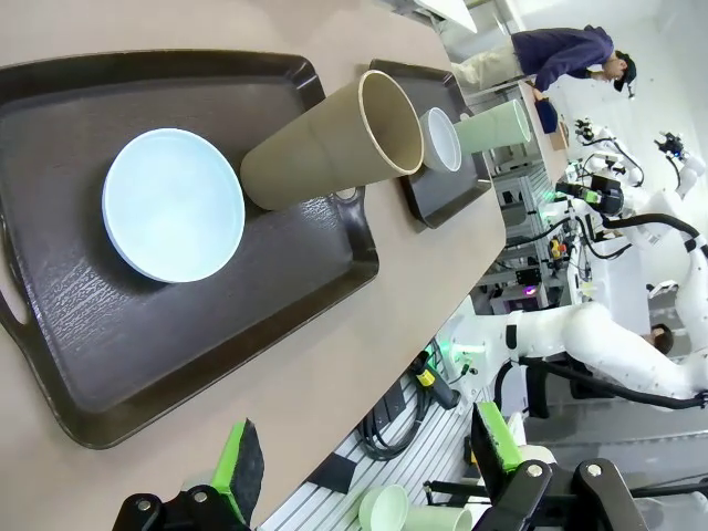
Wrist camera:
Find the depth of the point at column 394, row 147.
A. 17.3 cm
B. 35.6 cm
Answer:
B.
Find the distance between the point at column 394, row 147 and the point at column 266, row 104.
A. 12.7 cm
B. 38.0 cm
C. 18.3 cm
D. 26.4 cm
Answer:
C.
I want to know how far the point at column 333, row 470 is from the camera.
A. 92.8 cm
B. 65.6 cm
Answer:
B.
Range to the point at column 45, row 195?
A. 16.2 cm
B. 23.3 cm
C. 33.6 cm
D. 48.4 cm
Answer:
B.
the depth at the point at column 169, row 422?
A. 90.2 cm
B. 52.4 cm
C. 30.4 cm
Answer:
C.
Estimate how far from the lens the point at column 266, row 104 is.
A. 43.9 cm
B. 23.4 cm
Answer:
A.
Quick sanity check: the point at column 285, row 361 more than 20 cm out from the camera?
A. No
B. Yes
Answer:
B.
